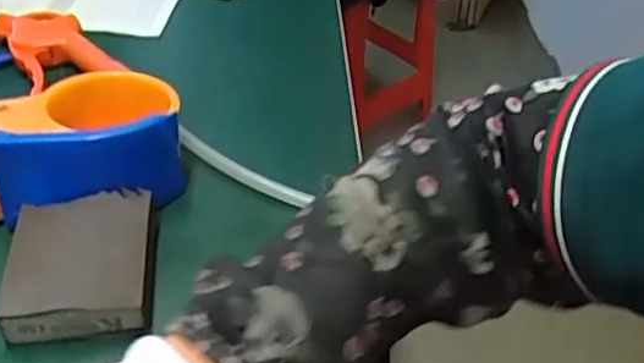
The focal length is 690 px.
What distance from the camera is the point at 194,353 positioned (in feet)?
0.869

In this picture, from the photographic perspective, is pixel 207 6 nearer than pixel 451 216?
No

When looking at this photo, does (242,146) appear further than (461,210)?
Yes

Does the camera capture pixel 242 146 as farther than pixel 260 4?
Yes

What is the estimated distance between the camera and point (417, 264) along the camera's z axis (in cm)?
28.1

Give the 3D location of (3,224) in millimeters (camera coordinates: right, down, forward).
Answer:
(-181, 24, 388)

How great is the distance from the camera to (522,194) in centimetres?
28.5

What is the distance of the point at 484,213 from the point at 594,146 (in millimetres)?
49

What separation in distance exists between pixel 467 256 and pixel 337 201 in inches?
2.29

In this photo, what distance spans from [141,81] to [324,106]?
28.0 cm

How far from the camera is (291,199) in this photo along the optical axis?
0.406 meters

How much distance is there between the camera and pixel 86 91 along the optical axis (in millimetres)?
414

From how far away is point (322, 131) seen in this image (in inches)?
27.50

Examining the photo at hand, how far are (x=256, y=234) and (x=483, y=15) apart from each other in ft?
7.665

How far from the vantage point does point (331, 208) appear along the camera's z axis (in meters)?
0.293

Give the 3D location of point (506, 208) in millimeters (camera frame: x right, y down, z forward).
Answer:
(76, 11, 288)

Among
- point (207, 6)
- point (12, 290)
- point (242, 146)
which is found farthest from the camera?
point (242, 146)

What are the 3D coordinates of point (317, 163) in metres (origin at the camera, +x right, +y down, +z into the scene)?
(-0.005, -0.019, 0.723)

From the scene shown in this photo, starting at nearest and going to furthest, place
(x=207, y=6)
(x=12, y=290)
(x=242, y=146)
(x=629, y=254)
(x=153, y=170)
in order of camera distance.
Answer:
(x=629, y=254) < (x=12, y=290) < (x=153, y=170) < (x=207, y=6) < (x=242, y=146)

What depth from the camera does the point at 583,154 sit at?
265 millimetres

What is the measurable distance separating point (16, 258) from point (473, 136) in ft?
0.754

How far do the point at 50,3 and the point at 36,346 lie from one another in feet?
1.363

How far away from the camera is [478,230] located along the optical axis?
0.932 feet
